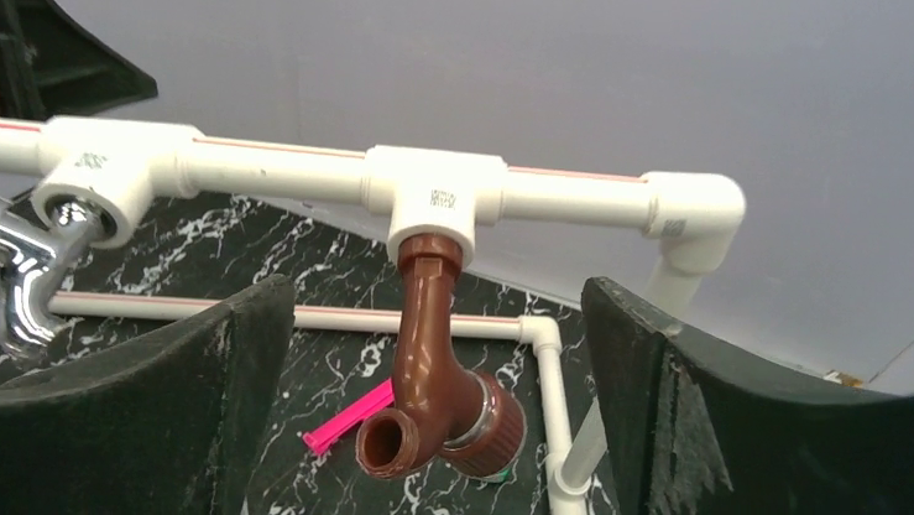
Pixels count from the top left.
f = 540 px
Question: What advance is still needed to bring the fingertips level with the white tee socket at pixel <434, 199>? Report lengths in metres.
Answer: That'd be 0.073 m.

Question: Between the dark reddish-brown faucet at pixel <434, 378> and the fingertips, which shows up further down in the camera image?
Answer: In the camera image, the dark reddish-brown faucet at pixel <434, 378> appears further down.

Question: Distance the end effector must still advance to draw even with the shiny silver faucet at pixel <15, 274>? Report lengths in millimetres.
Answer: Approximately 26 mm.

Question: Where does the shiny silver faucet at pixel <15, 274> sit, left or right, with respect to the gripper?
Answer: Should be left.

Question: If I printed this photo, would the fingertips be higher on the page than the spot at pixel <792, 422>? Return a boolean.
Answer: True.

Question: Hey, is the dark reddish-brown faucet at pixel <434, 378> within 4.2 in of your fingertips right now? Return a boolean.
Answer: true

